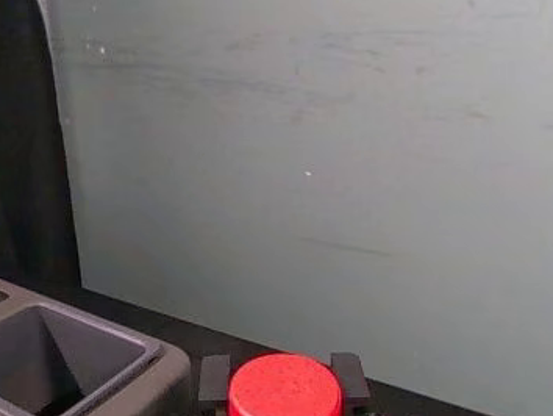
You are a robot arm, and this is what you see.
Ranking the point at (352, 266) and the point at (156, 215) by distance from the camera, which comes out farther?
The point at (156, 215)
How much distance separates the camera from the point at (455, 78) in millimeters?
Approximately 667 millimetres
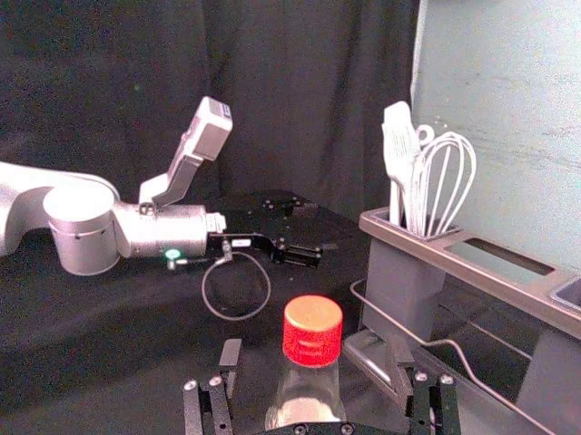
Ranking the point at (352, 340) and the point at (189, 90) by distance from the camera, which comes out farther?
The point at (189, 90)
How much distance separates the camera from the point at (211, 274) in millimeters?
Approximately 536 millimetres
